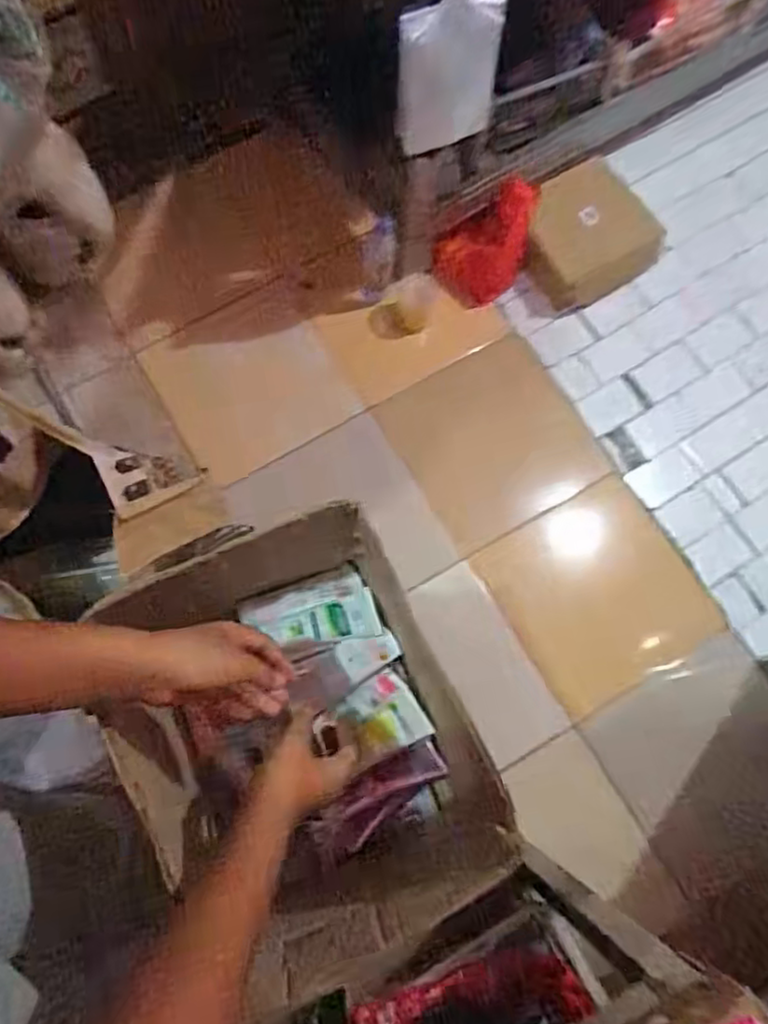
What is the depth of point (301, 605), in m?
0.801
